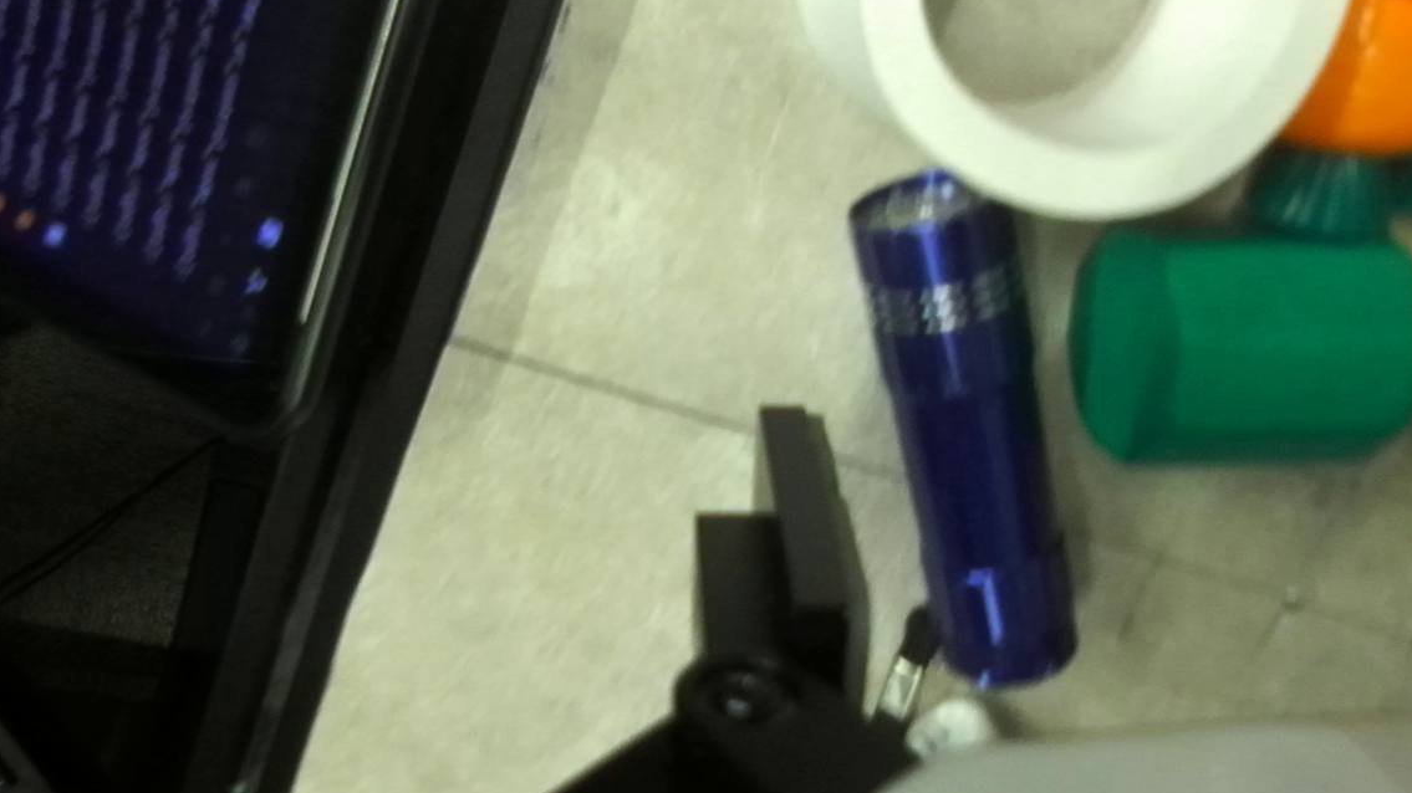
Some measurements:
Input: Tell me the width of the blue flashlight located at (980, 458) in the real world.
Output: 2.2 centimeters
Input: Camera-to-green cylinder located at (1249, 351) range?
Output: 19.6 centimeters
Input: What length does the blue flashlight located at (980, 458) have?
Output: 9.0 centimeters
